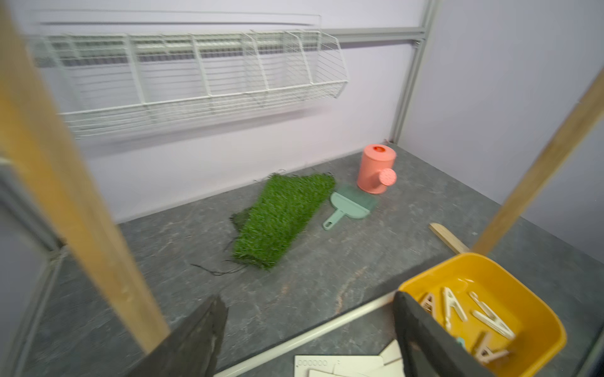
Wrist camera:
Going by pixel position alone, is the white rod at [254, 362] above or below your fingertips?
below
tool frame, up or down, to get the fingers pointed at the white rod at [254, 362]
down
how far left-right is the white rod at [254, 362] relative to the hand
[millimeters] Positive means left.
+80
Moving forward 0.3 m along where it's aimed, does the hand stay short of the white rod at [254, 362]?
no
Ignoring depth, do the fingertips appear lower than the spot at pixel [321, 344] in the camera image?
no
